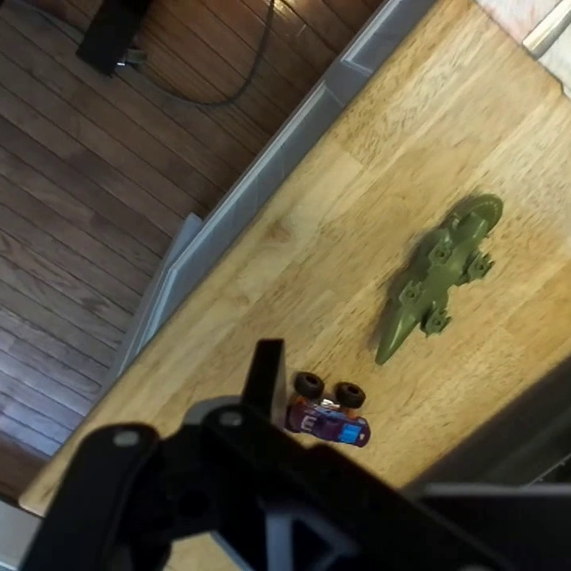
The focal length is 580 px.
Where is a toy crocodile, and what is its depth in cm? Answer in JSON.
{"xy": [448, 264], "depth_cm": 45.5}
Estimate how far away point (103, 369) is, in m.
1.61
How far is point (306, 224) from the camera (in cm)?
48.2
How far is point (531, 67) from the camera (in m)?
0.45
